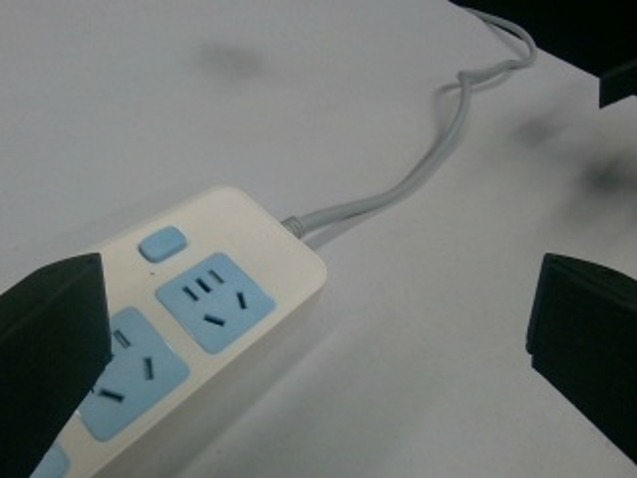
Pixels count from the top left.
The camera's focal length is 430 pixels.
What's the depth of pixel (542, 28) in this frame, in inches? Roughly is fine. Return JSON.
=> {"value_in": 25}
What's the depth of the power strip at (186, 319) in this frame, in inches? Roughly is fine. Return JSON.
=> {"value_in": 6}
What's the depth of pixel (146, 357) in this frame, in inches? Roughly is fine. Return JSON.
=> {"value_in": 6}
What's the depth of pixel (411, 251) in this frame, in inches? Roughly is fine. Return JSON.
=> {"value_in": 10}
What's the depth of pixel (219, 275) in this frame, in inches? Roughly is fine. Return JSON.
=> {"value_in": 7}
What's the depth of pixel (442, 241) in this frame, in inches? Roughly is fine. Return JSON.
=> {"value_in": 11}
